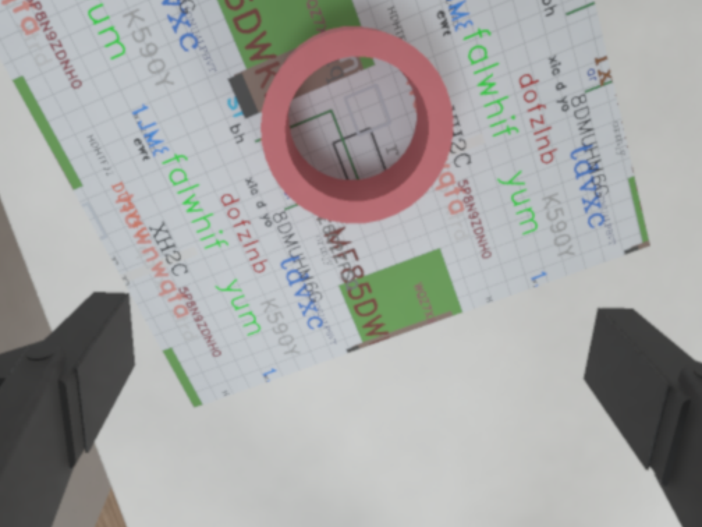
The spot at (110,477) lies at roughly 49 cm from the camera.
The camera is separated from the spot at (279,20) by 38 cm.
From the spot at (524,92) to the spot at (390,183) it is 10 cm.
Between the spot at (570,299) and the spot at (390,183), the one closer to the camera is the spot at (390,183).
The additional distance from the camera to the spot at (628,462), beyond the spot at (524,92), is 10 cm.
